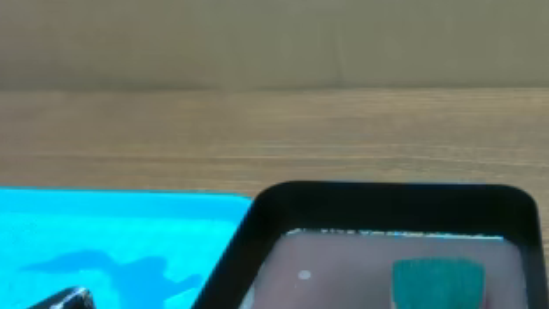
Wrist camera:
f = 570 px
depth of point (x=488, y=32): 22.1 inches
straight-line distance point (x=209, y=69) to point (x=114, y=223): 10.8 inches
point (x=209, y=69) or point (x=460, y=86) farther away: point (x=209, y=69)
